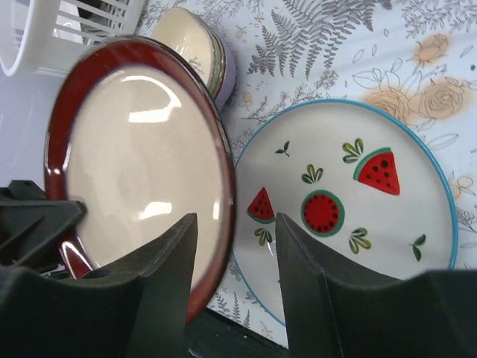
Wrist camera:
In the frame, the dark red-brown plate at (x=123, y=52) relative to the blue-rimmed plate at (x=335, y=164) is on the left.
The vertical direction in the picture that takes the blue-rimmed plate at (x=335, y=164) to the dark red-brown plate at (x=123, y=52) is up.
